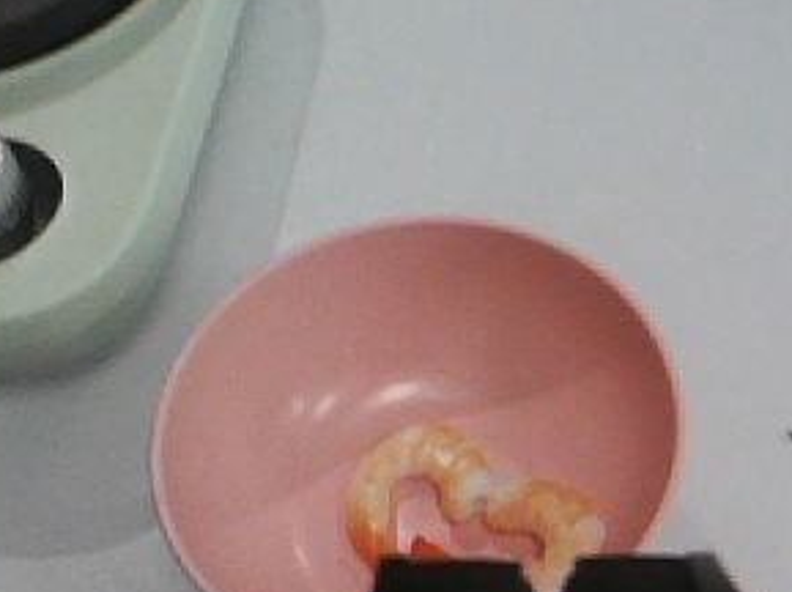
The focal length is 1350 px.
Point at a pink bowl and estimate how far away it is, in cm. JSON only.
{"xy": [467, 324], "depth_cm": 39.4}
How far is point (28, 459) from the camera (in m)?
0.405
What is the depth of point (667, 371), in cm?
35.0
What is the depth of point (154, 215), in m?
0.391
